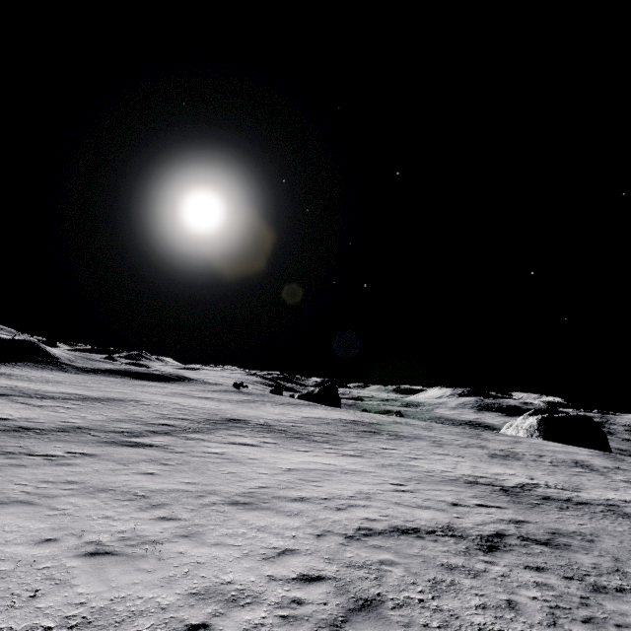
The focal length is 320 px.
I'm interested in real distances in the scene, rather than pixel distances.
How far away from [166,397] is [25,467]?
105ft

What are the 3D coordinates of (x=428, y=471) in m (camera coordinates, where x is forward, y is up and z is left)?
(17.98, -8.91, -6.44)

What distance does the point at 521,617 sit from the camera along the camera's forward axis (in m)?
5.69

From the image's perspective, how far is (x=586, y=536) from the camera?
415 inches

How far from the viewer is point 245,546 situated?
23.0 feet

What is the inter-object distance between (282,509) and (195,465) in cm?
557

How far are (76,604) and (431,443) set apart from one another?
31674 millimetres

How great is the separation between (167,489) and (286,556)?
5.31 metres

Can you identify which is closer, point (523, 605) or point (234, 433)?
point (523, 605)

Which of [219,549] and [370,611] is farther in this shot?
[219,549]

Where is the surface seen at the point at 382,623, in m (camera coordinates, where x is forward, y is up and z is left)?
(5.06, -4.94, -1.07)

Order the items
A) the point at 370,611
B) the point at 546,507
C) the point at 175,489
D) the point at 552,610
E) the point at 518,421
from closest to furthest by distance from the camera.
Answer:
the point at 370,611 < the point at 552,610 < the point at 175,489 < the point at 546,507 < the point at 518,421

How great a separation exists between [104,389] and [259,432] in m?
27.6

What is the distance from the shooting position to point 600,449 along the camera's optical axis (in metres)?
48.7

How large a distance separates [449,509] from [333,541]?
19.9 ft

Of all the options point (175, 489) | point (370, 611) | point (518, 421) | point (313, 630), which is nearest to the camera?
point (313, 630)

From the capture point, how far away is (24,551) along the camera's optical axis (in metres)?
5.86

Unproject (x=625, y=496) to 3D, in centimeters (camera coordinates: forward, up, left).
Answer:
(1812, -1039, -1781)

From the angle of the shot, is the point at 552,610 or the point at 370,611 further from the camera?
the point at 552,610

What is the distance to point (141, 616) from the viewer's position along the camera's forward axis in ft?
15.0

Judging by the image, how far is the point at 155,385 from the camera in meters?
58.8

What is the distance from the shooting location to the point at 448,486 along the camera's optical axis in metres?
15.0

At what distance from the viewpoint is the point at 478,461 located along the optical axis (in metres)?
24.0
